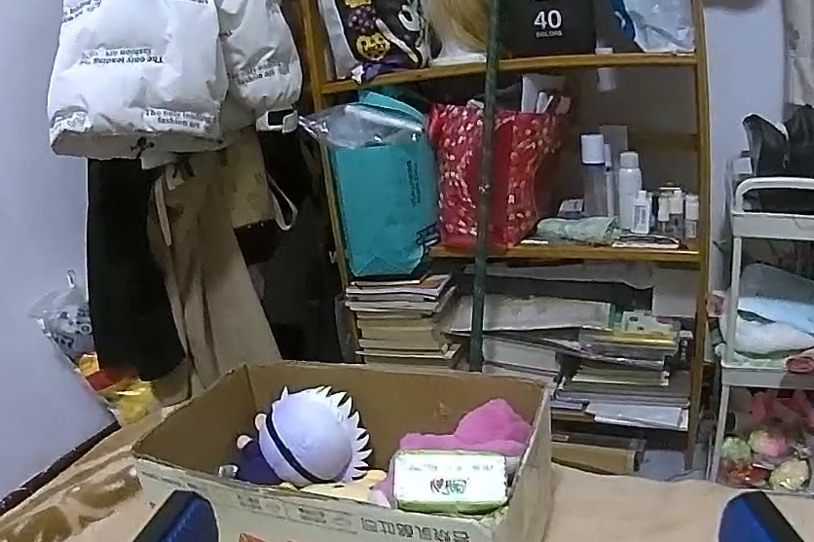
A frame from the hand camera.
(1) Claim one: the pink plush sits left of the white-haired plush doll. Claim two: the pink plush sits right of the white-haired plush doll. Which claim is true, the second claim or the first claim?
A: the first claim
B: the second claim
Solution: B
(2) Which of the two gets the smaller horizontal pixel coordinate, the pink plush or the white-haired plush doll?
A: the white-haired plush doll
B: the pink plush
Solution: A
